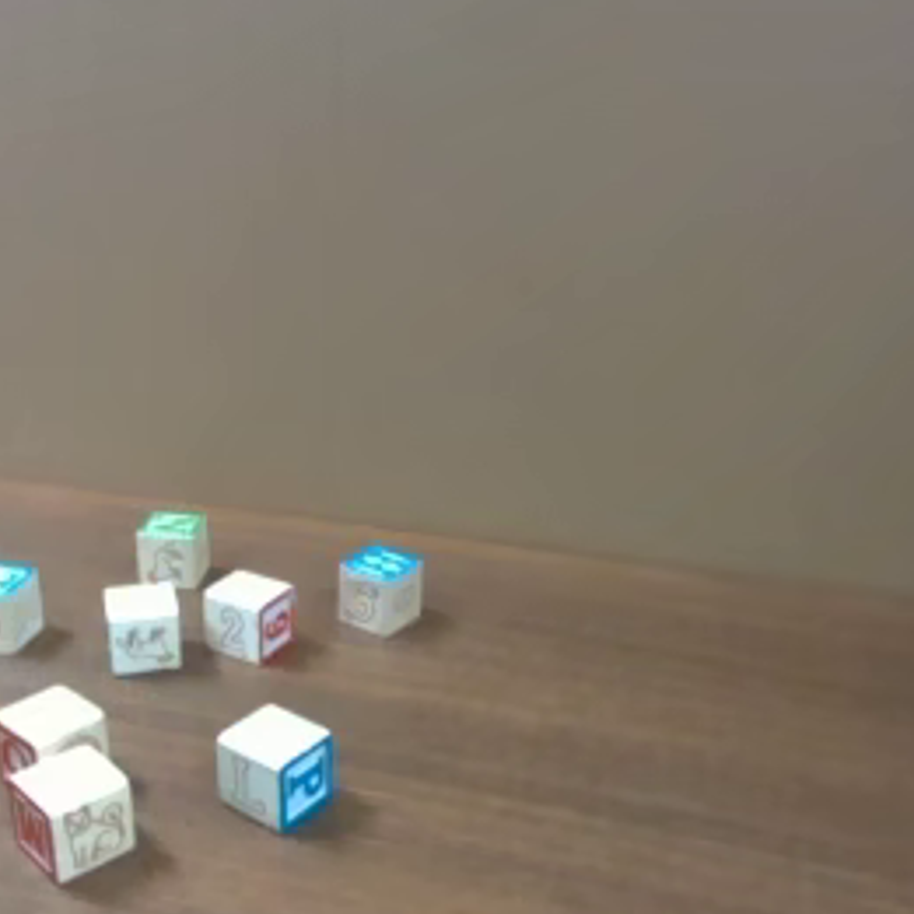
Across the image, toward the blue-faced cube at column 274, row 747, which way does the pale cube at column 71, row 789 need to go? Left or right? -> right
Can you confirm whether the blue-faced cube at column 274, row 747 is narrower than 2.8 cm? Yes or no? -> no
From this view, does the pale cube at column 71, row 789 appear wider than 2 cm? Yes or no? -> yes
